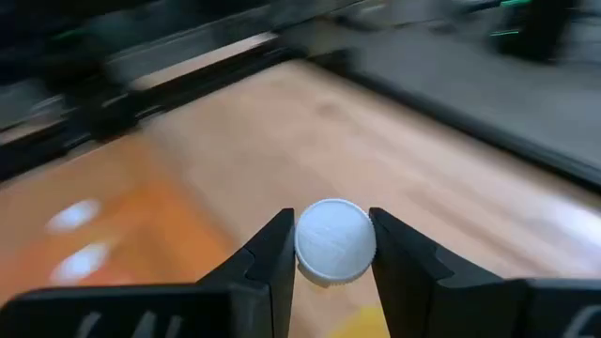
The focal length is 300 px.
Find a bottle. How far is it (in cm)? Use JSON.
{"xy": [335, 241], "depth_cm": 9.1}
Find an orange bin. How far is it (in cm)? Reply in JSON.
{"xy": [103, 253], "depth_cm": 32.6}
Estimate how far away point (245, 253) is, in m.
0.07
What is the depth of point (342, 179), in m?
0.38
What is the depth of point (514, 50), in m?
2.10
